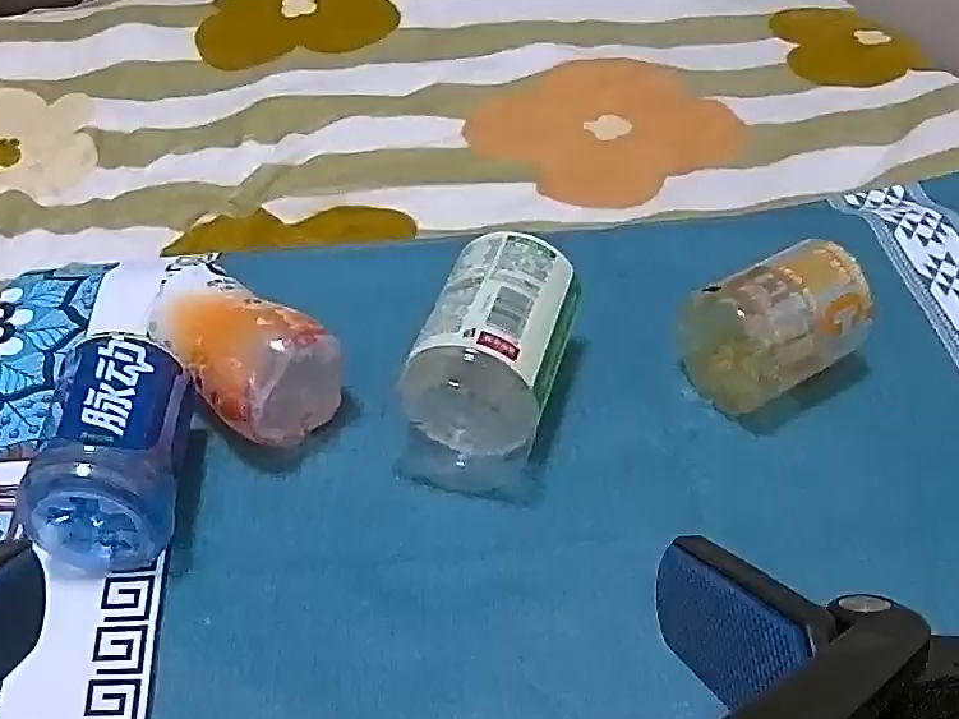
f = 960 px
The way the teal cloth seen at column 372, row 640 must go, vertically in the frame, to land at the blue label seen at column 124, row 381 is up.
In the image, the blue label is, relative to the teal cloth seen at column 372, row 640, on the left.
